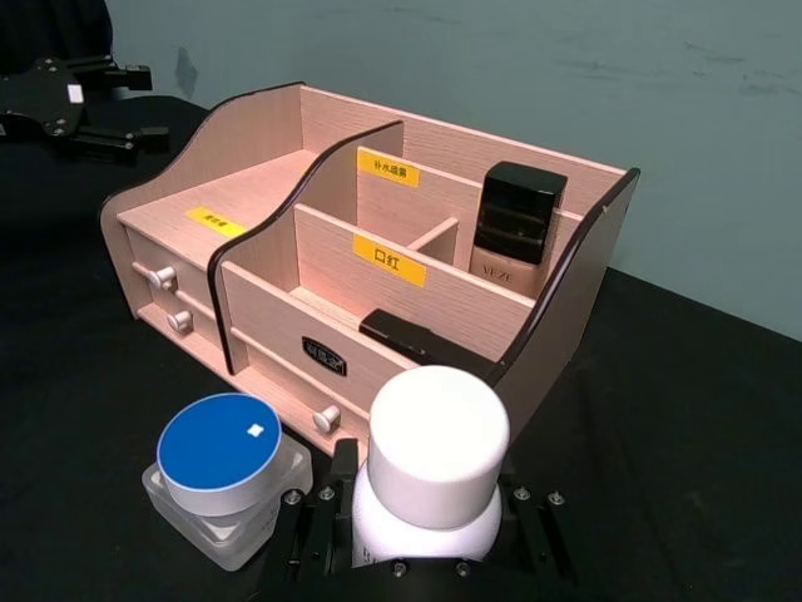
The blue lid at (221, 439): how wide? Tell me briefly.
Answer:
Approximately 0.053 m.
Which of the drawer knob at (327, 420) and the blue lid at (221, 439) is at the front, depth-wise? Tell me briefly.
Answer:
Closer: the blue lid
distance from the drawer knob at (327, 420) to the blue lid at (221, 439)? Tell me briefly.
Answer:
Somewhere around 0.064 m.
